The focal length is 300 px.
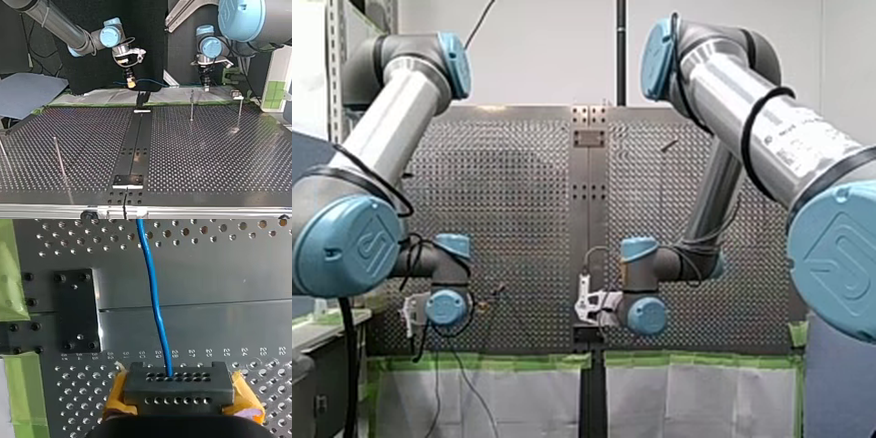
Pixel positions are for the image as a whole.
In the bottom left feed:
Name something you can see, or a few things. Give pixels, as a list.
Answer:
- thin blue cable [156,306]

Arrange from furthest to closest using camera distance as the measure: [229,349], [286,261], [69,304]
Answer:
[69,304] → [229,349] → [286,261]

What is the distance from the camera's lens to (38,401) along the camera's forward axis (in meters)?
0.409

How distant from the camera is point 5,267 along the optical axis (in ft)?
1.271

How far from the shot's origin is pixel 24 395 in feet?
1.352

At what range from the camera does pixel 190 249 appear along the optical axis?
333 mm

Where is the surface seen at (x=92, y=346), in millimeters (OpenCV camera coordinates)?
(-64, 22, 374)

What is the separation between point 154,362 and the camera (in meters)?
0.364

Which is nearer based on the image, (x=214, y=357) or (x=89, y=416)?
(x=214, y=357)

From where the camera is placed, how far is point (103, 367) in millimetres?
382

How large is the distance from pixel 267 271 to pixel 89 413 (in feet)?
0.895

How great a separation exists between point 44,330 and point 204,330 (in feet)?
0.648

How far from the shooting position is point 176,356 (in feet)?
1.169

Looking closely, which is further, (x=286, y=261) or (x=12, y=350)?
(x=12, y=350)

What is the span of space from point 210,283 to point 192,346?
0.243 ft

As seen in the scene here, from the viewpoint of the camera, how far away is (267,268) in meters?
0.317

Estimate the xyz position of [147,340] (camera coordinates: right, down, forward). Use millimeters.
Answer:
(2, 14, 362)

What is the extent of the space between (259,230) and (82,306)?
21.4cm
